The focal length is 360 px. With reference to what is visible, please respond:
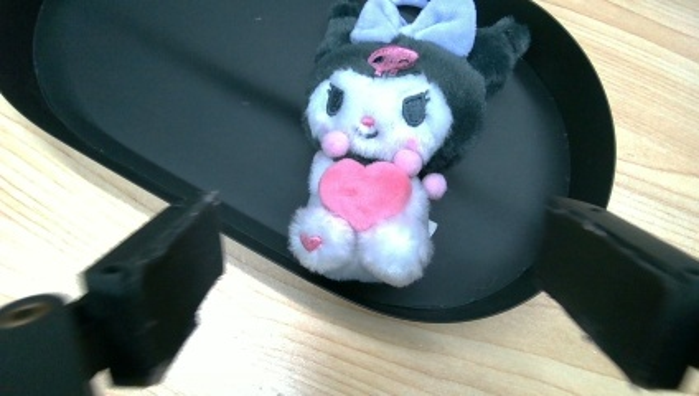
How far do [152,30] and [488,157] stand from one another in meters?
0.187

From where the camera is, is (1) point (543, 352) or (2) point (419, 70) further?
(1) point (543, 352)

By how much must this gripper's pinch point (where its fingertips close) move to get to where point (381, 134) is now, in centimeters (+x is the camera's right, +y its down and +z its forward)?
(0.3, -2.9, 1.7)

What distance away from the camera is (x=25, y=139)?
181 millimetres

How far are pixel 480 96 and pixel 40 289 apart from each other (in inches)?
8.35

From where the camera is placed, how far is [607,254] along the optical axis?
0.070 meters

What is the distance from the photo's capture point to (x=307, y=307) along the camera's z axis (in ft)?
0.538

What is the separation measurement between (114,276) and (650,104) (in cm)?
23.6

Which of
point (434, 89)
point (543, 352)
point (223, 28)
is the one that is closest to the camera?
point (434, 89)

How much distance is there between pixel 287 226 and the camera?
0.170 metres

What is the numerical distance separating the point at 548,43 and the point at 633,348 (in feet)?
0.486

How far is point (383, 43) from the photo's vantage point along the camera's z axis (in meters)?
0.136

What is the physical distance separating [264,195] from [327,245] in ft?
0.209

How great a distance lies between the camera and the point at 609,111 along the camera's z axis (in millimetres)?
147

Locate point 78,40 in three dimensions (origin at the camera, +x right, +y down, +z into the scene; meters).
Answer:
(-0.144, -0.084, 0.190)

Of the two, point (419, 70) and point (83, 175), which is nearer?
point (419, 70)

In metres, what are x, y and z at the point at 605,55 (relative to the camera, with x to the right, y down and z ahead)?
(0.136, -0.075, 0.187)

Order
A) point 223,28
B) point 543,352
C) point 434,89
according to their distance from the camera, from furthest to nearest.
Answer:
point 223,28, point 543,352, point 434,89

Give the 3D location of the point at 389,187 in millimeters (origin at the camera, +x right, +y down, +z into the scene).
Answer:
(14, -3, 119)

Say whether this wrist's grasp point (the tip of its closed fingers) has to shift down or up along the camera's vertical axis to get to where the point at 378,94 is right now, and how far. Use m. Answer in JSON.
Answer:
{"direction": "up", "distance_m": 0.044}

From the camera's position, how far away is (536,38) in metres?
0.170

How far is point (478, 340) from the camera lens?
160 millimetres

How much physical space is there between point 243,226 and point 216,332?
4.9 cm

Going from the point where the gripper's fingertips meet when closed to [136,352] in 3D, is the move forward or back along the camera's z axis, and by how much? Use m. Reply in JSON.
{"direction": "back", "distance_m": 0.051}

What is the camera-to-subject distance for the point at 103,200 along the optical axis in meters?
0.175

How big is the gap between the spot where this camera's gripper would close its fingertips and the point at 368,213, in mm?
7

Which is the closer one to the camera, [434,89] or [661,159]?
[434,89]
